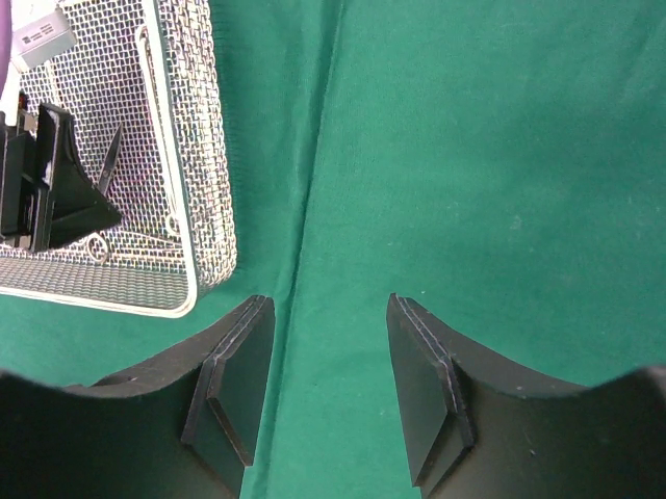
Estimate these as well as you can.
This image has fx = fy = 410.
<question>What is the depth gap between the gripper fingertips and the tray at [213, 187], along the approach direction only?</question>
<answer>13.2 centimeters.</answer>
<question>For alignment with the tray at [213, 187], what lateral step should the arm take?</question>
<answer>7.8 centimeters left.</answer>
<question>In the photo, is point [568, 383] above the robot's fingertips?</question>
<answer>No.</answer>
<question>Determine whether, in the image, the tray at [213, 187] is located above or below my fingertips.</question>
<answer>Above.</answer>
